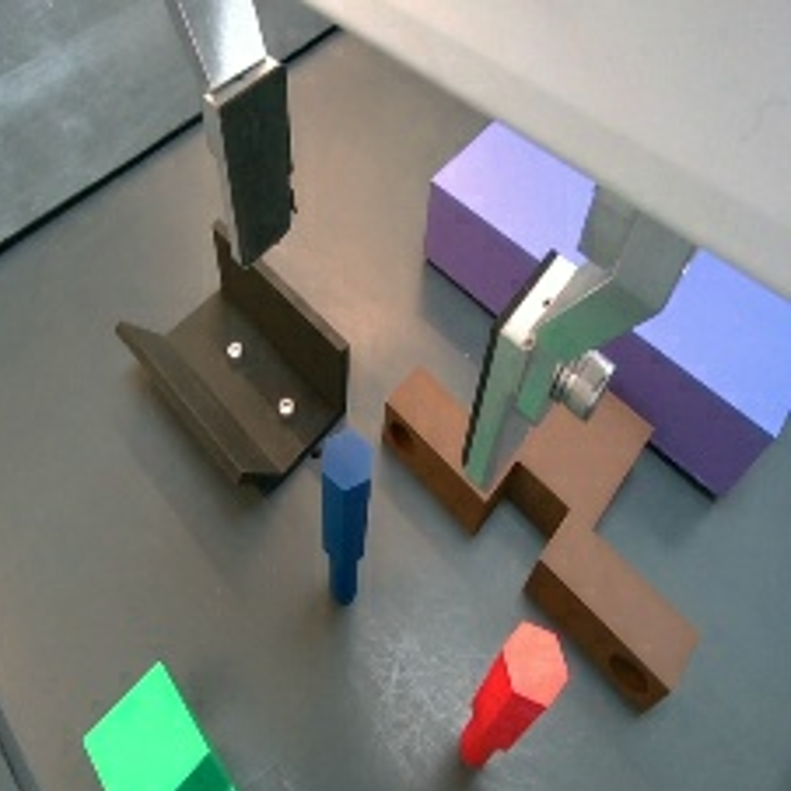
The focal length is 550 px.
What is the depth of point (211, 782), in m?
0.192
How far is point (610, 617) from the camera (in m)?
0.265
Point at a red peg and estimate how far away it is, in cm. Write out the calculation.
Pixel: (526, 677)
Edge pixels: (485, 683), (538, 716)
Apparent size = sqrt((538 - 485)^2 + (716 - 683)^2) = 62 px
Real size: about 2.1 cm
Distance from the camera = focal length * real size / apparent size = 550 * 2.1 / 62 = 18.6 cm
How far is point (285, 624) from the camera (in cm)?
29.6
